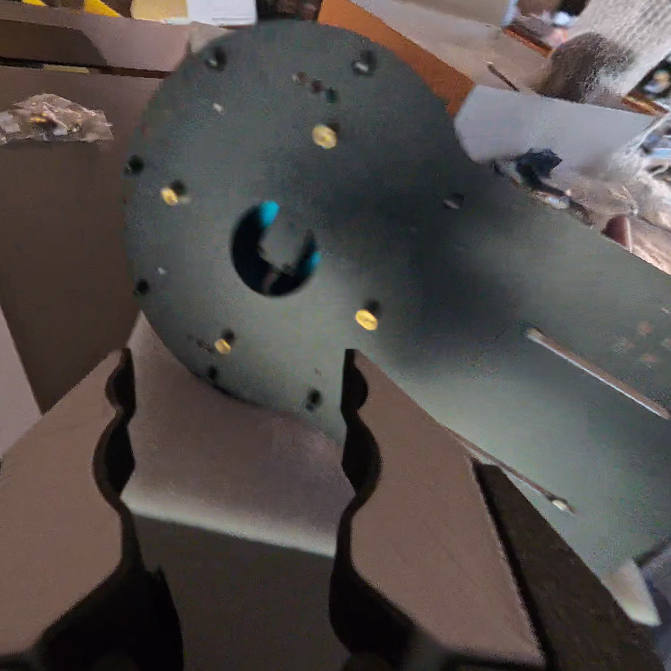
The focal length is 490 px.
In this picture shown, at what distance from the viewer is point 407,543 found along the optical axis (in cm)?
7.5

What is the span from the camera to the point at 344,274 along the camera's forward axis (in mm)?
213

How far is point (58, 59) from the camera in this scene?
47.2cm

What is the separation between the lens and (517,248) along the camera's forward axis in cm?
19.6

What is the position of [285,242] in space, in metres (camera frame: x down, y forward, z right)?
(-0.040, 0.225, -0.025)

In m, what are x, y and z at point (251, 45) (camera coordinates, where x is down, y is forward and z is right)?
(-0.103, 0.190, -0.034)

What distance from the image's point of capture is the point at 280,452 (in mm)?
235

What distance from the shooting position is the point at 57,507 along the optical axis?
0.232ft

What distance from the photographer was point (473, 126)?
0.568 meters

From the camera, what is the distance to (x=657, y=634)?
1670 millimetres

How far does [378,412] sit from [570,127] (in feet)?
2.121

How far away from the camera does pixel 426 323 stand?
21.3cm

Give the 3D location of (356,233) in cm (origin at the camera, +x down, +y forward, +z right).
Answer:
(-3.9, 20.6, 0.5)
